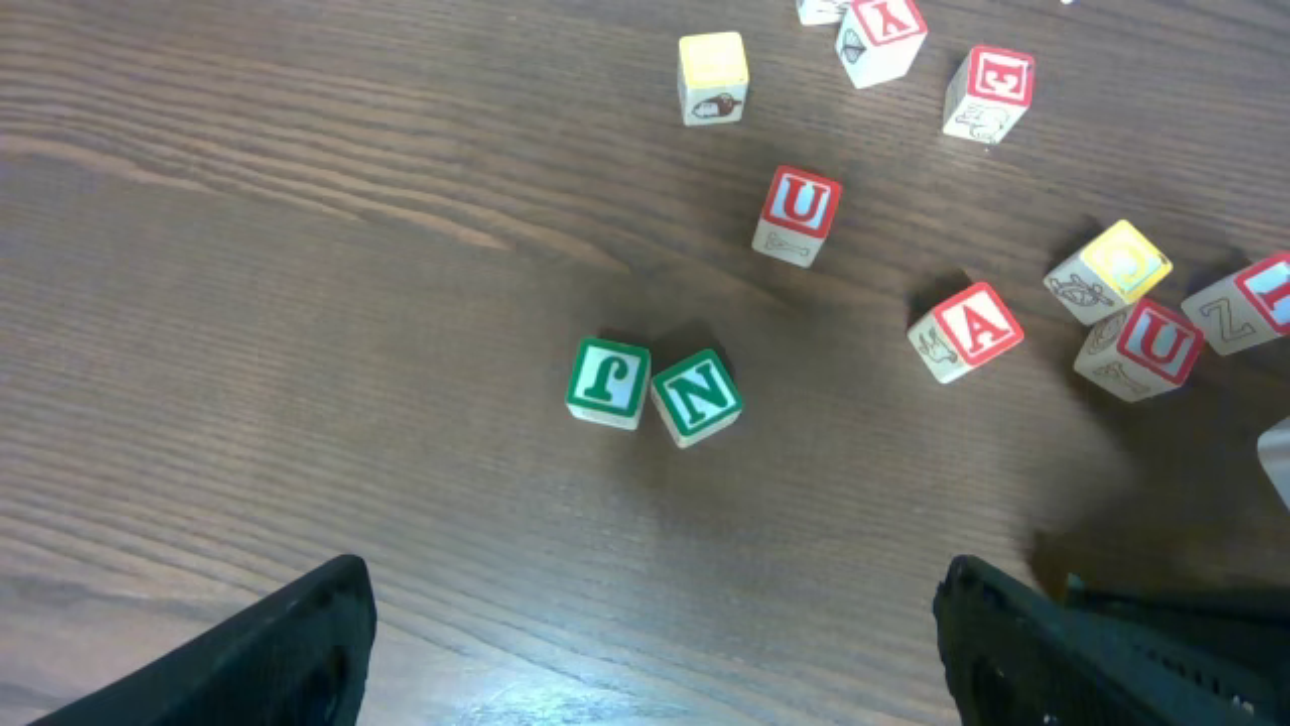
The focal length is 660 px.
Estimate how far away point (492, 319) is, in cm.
30.9
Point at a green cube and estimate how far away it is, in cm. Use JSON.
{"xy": [692, 392], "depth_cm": 26.8}
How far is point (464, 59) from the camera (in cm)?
34.9
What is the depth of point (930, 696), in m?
0.26
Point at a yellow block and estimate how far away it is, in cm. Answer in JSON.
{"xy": [714, 63], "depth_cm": 31.0}
